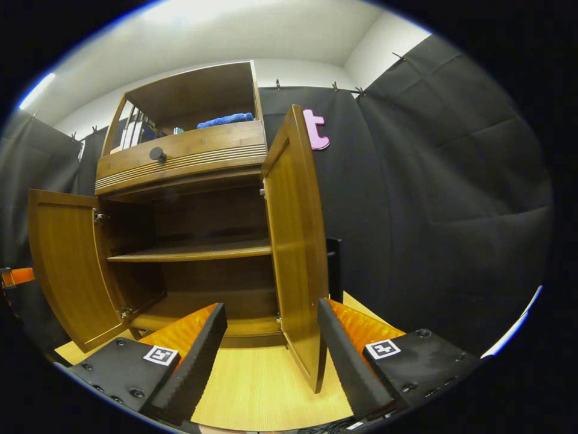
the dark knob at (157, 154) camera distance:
39.9 cm.
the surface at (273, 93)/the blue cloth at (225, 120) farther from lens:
The surface at (273, 93).
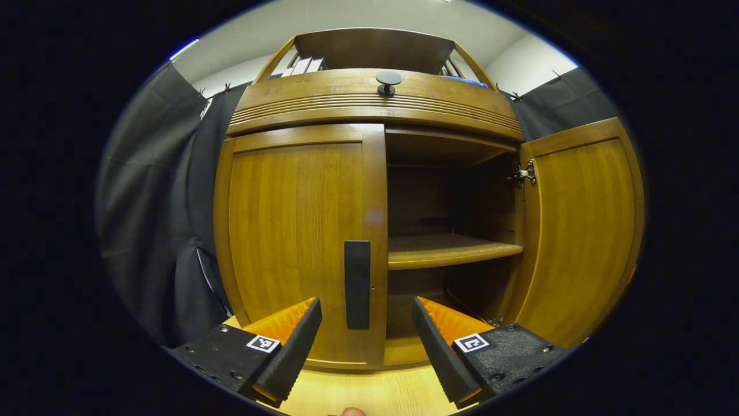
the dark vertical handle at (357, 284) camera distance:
20.3 cm.
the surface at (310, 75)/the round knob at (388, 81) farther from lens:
The surface at (310, 75).
